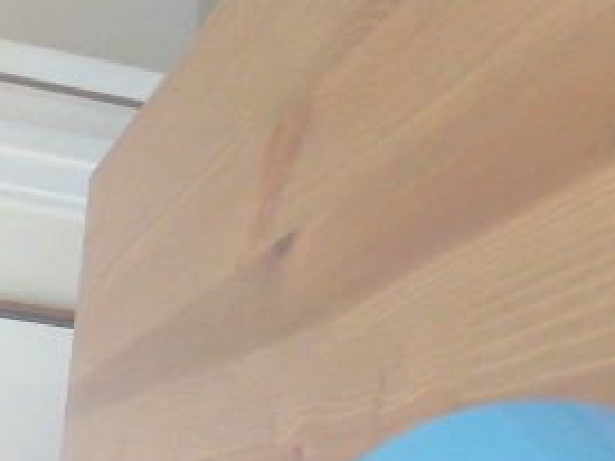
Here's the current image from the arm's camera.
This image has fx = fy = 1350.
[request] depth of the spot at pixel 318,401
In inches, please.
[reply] Around 15.8 inches.
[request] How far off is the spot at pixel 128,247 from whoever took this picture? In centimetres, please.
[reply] Its depth is about 67.1 centimetres.
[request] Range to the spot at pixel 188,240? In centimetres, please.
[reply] 57.0 centimetres, roughly.
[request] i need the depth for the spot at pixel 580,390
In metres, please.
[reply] About 0.273 metres.
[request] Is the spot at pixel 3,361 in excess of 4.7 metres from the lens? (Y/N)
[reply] N
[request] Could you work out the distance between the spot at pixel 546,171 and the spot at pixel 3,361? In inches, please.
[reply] Looks like 85.4 inches.
